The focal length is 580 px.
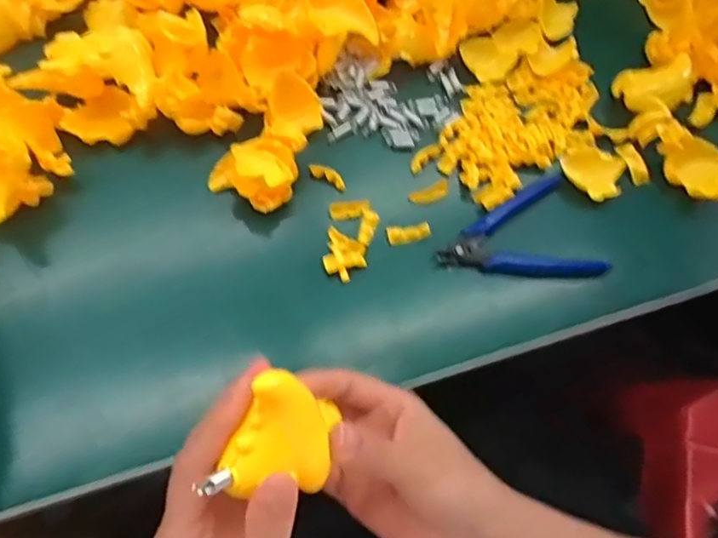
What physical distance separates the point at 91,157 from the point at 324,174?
0.570 feet

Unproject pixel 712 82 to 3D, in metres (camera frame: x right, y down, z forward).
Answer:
(0.297, -0.157, 0.506)

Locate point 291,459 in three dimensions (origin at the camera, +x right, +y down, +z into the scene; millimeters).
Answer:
(-29, 82, 250)

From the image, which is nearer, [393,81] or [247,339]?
[393,81]

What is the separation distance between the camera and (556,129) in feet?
1.548

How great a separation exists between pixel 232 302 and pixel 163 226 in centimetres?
9.6

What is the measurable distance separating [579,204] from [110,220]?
1.201 feet

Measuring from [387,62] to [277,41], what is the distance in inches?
3.62

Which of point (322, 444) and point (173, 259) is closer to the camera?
point (322, 444)

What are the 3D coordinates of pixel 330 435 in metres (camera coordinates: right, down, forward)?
(-0.013, 0.074, 0.260)

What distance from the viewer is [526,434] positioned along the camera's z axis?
0.718 metres

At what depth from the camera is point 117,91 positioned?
44.6cm

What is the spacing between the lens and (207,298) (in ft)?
1.695

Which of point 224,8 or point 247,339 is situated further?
point 247,339

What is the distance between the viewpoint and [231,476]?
23.8 cm

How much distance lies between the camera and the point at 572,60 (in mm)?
497

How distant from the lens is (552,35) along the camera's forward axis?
52.6 cm

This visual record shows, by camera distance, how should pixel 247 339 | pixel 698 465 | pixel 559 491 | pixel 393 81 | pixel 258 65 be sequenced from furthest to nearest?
pixel 559 491
pixel 698 465
pixel 247 339
pixel 393 81
pixel 258 65

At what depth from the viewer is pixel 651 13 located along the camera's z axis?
54.3 centimetres

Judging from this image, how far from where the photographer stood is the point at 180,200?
18.63 inches

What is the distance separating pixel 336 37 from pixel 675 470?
0.601 metres

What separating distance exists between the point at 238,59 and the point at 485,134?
7.72 inches

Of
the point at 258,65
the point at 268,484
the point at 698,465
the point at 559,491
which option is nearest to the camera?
the point at 268,484
